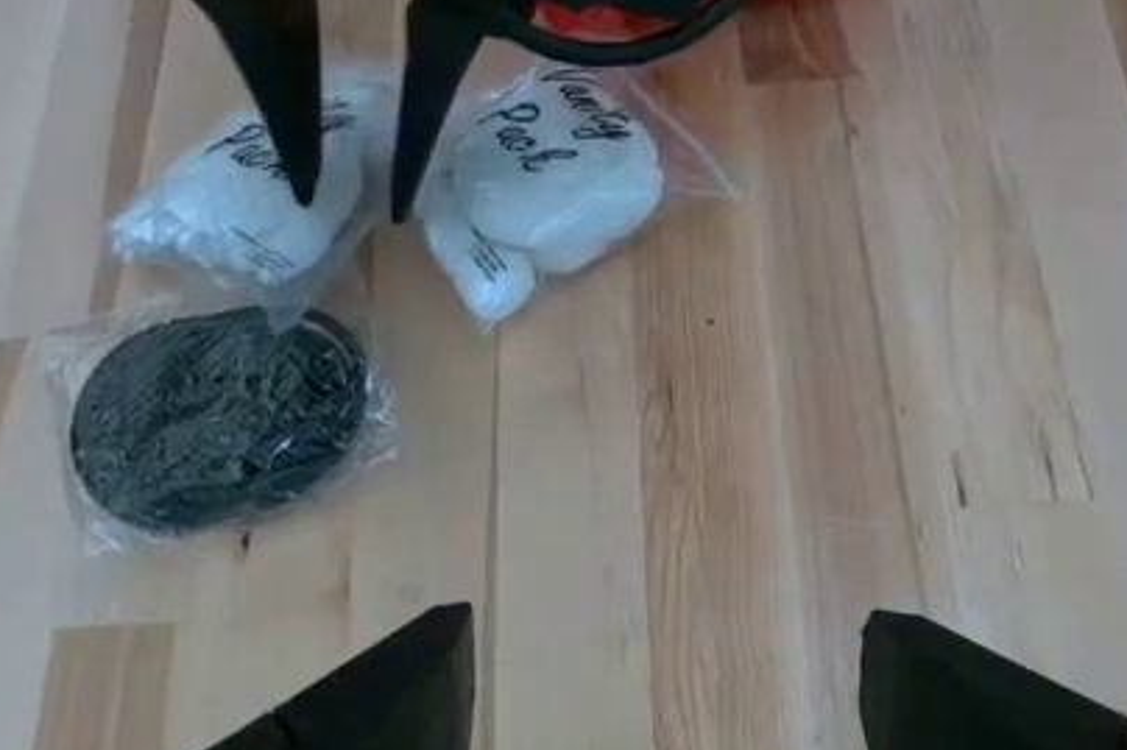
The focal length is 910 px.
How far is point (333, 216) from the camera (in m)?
0.290
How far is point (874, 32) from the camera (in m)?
0.328
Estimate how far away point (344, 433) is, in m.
0.278
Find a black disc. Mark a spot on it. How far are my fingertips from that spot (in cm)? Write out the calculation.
Where the fingertips would meet: pixel (667, 638), depth ≈ 10.9 cm
Black disc: pixel (218, 414), depth ≈ 27.9 cm
Ahead = object depth - fingertip depth = 27.9 - 10.9 = 17.0 cm
Right of the fingertips ≈ -12.2 cm
Down from the fingertips ≈ -4.0 cm
Total distance = √(ahead² + right² + down²) = √(17.0² + (-12.2)² + (-4.0)²) = 21.3 cm
